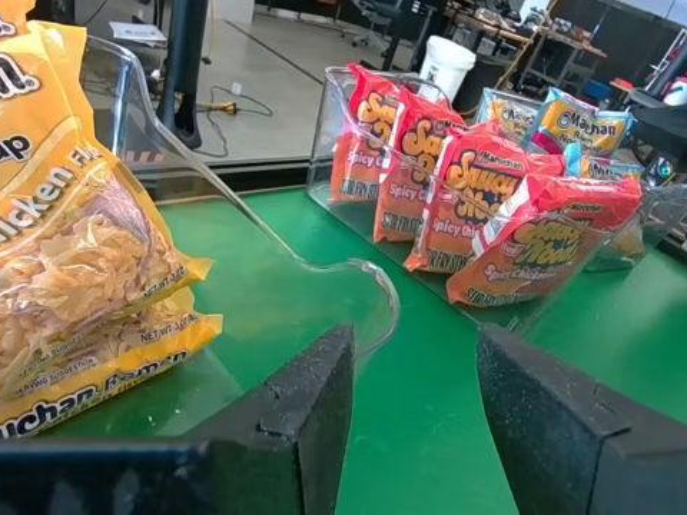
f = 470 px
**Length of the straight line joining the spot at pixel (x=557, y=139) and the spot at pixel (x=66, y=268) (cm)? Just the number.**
51

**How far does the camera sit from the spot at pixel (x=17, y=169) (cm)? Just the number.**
17

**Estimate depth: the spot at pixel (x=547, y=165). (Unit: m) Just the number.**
0.39

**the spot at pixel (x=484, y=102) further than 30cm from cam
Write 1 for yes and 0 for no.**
1

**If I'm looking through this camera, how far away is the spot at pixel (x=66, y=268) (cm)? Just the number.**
17

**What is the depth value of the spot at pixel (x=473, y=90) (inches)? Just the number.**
168

